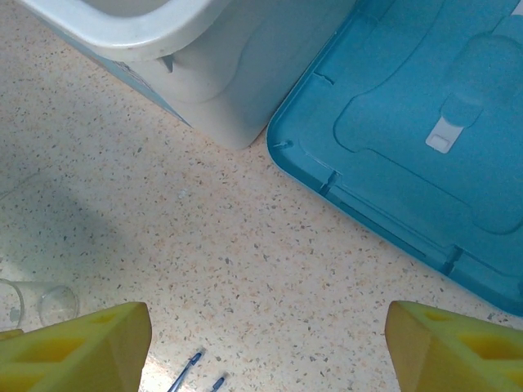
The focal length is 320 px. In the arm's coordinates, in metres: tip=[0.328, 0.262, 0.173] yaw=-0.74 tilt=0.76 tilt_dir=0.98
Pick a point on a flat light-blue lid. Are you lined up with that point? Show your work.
Flat light-blue lid: at (425, 122)
Where the gripper would land if it went straight down: (296, 304)
Offset right in the picture: about 0.110 m
Offset up in the picture: about 0.139 m
Picture right, in the arm's axes = (cos(yaw), sin(yaw)) = (cos(-0.74), sin(-0.74)) = (0.738, -0.674)
Picture up, in the arm's axes = (-sin(yaw), cos(yaw)) = (0.674, 0.738)
Move = offset right * picture right + offset up * picture up = 0.110 * (0.738, -0.674) + 0.139 * (0.674, 0.738) = (0.175, 0.028) m
Target = tip + move = (0.328, 0.262) + (0.175, 0.028) = (0.503, 0.290) m
Distance to move = sqrt(0.175^2 + 0.028^2) = 0.177 m
Lined up (within 0.02 m)? 0.177 >= 0.02, so no
